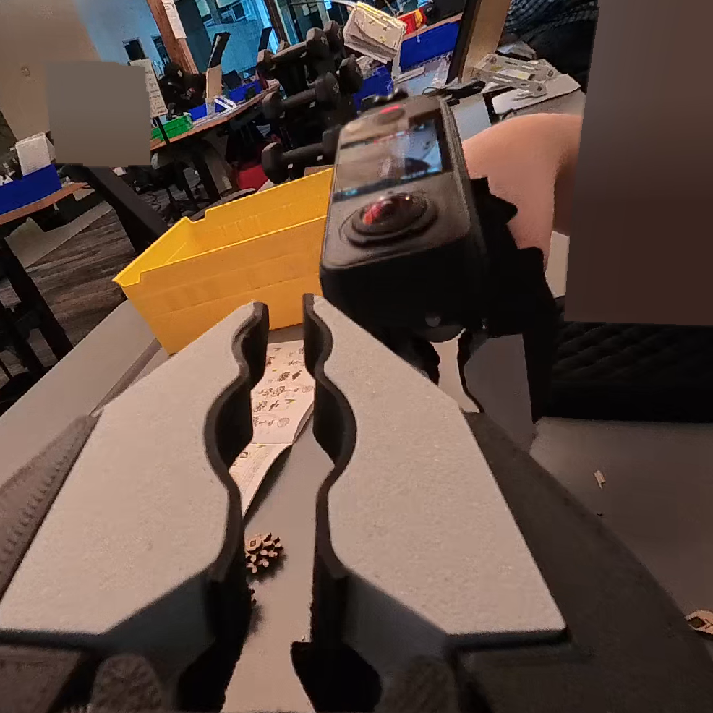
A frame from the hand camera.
Q: How far does the point at column 390, row 333 lie from the point of view of this shot in centimeters?
A: 23.9 cm
Q: How far does the point at column 479, row 259 lie from the point of view of this shot in centimeters?
A: 15.4 cm
Q: How far does the point at column 303, row 626 lie from the point of view of this shot in centimeters?
A: 28.0 cm
